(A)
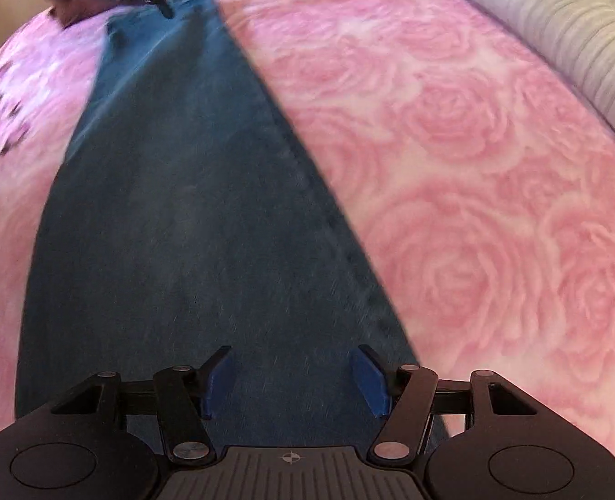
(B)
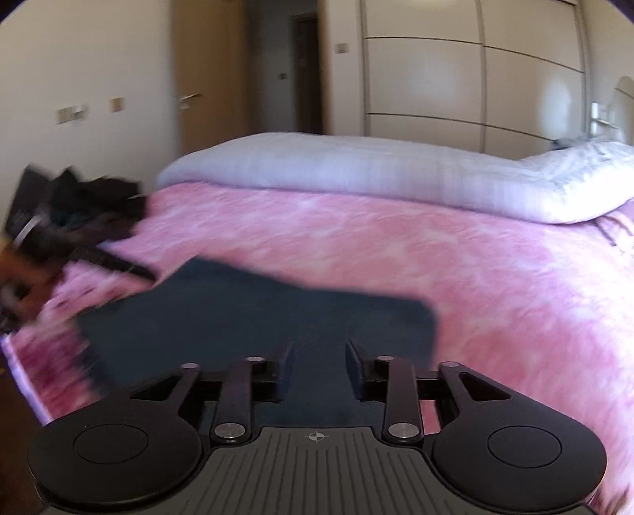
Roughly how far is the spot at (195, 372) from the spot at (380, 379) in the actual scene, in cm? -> About 6.0 cm
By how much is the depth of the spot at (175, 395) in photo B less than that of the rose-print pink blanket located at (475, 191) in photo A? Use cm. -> 15.2 cm
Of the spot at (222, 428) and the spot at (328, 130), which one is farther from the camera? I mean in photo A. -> The spot at (328, 130)
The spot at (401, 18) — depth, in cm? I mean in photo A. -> About 32.8 cm
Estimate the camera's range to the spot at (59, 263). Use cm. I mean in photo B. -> About 25.9 cm
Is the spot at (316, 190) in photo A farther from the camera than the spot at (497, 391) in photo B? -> Yes
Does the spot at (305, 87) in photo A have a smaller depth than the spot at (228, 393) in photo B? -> No
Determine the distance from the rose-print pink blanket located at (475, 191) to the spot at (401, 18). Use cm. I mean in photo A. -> About 25.5 cm
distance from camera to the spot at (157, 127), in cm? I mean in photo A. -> About 24.6 cm
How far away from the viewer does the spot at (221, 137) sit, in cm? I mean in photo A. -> About 23.9 cm
